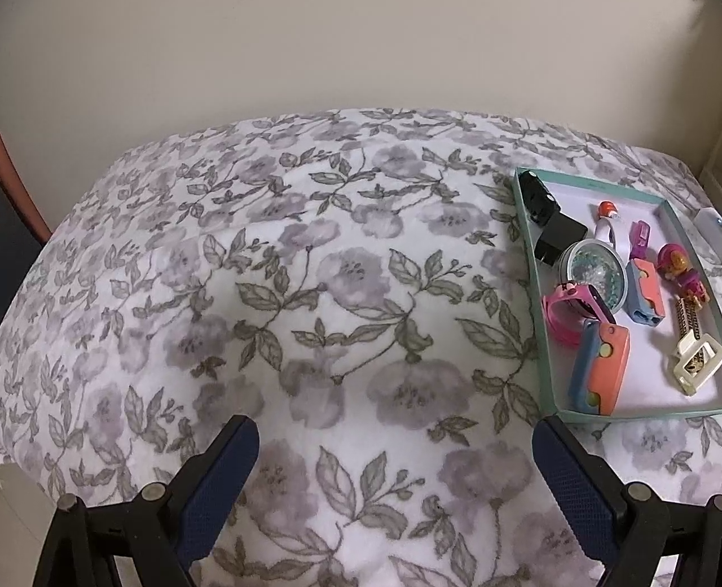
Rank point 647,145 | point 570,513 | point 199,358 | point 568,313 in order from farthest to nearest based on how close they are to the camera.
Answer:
1. point 647,145
2. point 199,358
3. point 568,313
4. point 570,513

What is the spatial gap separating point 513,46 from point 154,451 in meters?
0.713

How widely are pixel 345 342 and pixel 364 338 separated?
0.052ft

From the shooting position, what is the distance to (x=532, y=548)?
0.544 feet

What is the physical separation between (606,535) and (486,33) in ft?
2.048

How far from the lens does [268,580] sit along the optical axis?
0.174 meters

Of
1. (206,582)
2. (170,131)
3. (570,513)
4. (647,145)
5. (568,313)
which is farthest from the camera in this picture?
(170,131)

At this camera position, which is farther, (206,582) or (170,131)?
(170,131)

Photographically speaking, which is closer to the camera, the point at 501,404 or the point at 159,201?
the point at 501,404

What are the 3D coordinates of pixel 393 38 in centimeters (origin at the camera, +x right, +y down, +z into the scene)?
(4.3, -42.8, 46.3)

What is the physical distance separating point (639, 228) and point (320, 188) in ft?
1.313

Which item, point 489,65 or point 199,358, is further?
point 489,65

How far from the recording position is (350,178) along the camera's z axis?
42.7 centimetres

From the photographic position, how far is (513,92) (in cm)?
48.5

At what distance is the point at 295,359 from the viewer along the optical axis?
0.925ft

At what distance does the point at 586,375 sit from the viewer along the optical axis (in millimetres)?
206

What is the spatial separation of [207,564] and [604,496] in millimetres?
265

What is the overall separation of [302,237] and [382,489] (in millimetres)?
264

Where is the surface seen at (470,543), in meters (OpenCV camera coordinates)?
(0.070, 0.166, 0.178)

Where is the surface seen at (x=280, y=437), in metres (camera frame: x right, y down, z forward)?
(-0.063, 0.108, 0.243)

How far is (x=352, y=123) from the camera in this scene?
0.523m

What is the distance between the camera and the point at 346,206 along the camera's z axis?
0.392m

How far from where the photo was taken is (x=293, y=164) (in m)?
0.469
